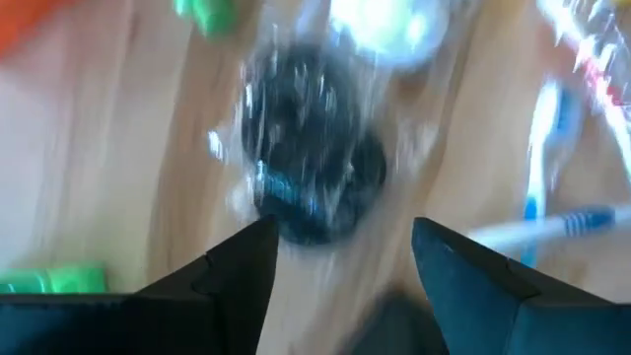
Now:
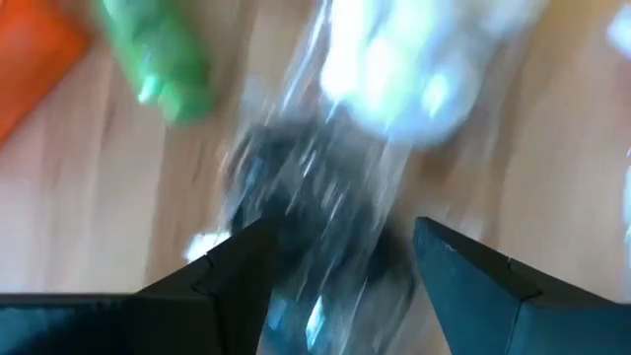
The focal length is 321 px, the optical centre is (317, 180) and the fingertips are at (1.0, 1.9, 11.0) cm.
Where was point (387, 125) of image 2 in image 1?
[377, 53]
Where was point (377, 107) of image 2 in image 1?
[371, 38]
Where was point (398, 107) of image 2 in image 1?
[387, 39]
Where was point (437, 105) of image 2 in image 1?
[416, 40]
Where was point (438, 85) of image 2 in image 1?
[418, 24]
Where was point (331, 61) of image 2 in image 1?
out of view
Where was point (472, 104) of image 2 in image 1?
[440, 43]
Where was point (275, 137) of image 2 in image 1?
[288, 54]
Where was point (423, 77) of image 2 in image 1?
[407, 16]
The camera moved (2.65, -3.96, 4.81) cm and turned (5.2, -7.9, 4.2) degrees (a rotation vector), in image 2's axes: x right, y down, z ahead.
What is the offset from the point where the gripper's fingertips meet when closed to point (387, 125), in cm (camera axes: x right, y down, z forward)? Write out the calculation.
Match in image 1: (377, 53)
Lens distortion: small
Without the rotation = (377, 53) rotated by (-5.2, 7.9, -4.2) degrees = (413, 76)
Parallax in y = 76 − 125 = -49 px
Pixels from centre = 76 − 180 = -104 px
Depth = (focal length × move down − pixels from centre × move ahead) / parallax = (321 × (-3.96) − (-104) × 4.81) / (-49) = (-1271.16 − (-500.24)) / (-49) = -770.92 / (-49) = 15.7 cm
Right of the camera = (x − centre x) × depth / focal length = (387 − 317) × 15.7 / 321 = 3.4 cm
Down from the camera = (y − centre y) × depth / focal length = (125 − 180) × 15.7 / 321 = -2.7 cm
From the fingertips = (right, down, depth) − fingertips = (3.4, -2.7, 15.7) − (1.0, 1.9, 11.0) = (2.4, -4.6, 4.7) cm
Is that point where the fingertips would close? no
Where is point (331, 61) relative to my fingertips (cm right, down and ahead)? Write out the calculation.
Match in image 1: out of view, so can't triangulate
Estimated depth ≈ 15.7 cm
Right of the camera = (x − centre x) × depth / focal length = (331 − 317) × 15.7 / 321 = 0.7 cm
Down from the camera = (y − centre y) × depth / focal length = (61 − 180) × 15.7 / 321 = -5.8 cm
From the fingertips = (right, down, depth) − fingertips = (0.7, -5.8, 15.7) − (1.0, 1.9, 11.0) = (-0.3, -7.7, 4.7) cm
Is that point where the fingertips would close? no
